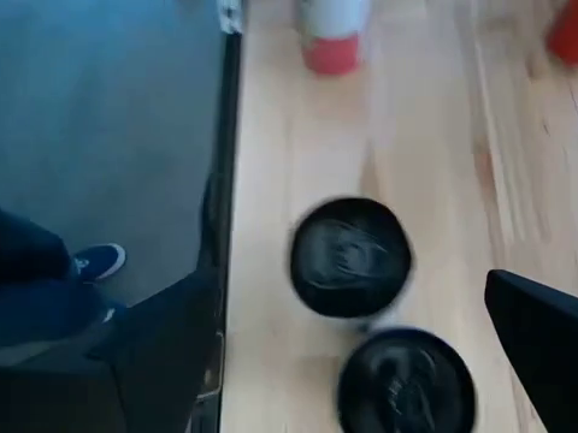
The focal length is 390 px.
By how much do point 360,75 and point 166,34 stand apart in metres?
0.212

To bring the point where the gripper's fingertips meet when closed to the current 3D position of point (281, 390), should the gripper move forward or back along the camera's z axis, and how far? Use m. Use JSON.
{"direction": "forward", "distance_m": 0.191}

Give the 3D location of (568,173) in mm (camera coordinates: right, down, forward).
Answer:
(240, -37, 311)

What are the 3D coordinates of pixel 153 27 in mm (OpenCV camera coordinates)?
(-143, -203, 429)

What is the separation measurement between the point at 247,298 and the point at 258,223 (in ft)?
0.213

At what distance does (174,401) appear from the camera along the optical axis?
3.20 inches

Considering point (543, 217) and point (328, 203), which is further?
point (543, 217)

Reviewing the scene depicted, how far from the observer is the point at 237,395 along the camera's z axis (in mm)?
302

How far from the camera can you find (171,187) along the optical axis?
1.210 feet

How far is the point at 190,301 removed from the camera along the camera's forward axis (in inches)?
3.43

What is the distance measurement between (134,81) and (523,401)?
1.478 feet

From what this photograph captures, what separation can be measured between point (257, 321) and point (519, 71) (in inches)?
12.94

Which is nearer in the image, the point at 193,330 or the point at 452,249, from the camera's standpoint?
the point at 193,330

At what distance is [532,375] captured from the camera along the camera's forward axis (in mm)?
83

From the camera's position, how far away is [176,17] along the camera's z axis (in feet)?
1.406

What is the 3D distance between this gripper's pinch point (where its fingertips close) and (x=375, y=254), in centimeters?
5.6

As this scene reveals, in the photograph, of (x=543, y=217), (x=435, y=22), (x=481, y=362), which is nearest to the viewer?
(x=481, y=362)

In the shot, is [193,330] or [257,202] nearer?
[193,330]

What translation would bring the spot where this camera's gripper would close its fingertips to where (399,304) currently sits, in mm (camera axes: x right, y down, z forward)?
(67, 52, 195)

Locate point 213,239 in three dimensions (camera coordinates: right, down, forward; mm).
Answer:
(-63, 20, 343)

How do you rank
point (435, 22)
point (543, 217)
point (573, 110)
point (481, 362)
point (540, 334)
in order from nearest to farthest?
point (540, 334) < point (481, 362) < point (543, 217) < point (573, 110) < point (435, 22)

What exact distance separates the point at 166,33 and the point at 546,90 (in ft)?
1.257

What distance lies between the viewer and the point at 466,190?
0.321m

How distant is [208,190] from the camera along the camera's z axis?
36.0 centimetres

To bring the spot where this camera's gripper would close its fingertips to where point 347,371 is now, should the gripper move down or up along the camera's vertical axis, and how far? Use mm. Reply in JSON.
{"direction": "down", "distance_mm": 42}

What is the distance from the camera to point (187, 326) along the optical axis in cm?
8.6

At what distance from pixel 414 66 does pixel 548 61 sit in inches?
4.93
